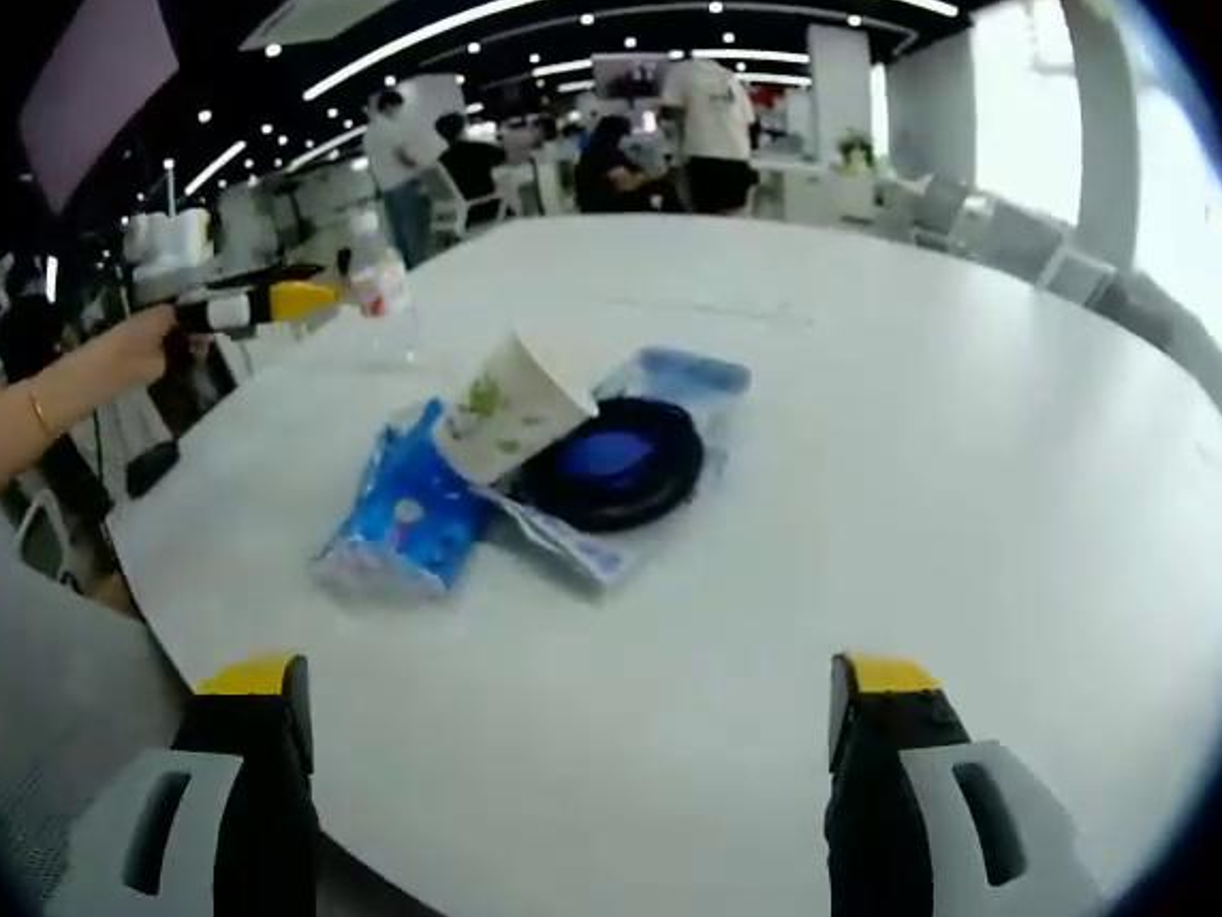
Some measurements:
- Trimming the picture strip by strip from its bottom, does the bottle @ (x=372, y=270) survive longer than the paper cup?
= yes
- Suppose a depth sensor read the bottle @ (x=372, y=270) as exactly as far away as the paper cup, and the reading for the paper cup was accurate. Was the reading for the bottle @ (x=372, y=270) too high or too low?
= too low
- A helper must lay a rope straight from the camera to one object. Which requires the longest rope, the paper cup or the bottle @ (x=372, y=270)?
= the bottle
